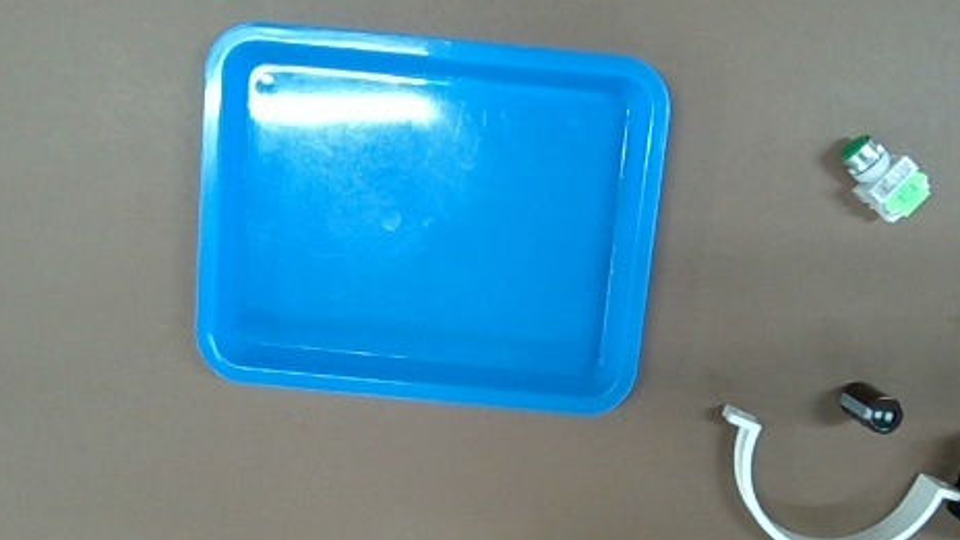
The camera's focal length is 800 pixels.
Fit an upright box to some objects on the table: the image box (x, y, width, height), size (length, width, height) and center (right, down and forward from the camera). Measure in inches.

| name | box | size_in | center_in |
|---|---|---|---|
| green and white connector | [840, 134, 91, 89] | [2.6, 1.6, 1.2] | [11.5, -2.7, 23.3] |
| black cylindrical part | [840, 383, 64, 51] | [1.1, 1.1, 1.9] | [11.6, 4.1, 23.8] |
| blue plastic tray | [197, 25, 471, 389] | [13.0, 10.2, 1.1] | [-1.5, -1.4, 23.7] |

